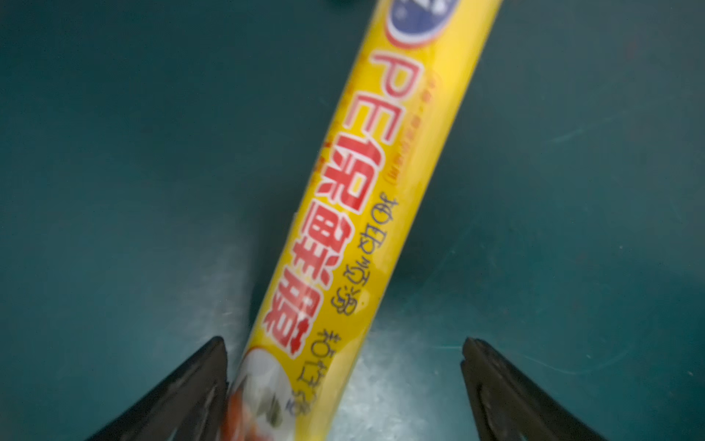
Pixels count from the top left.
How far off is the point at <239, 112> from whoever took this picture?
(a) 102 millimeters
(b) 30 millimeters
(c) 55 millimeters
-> a
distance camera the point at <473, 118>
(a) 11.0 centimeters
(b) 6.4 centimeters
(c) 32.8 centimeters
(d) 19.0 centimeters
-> a
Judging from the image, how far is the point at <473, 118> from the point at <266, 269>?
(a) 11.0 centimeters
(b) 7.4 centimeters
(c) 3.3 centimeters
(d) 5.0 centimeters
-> a
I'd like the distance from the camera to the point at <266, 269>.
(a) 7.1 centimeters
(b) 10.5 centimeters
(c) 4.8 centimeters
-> b
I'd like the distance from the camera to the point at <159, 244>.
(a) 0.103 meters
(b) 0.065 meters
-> a
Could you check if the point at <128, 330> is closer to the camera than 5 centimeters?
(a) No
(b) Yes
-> a
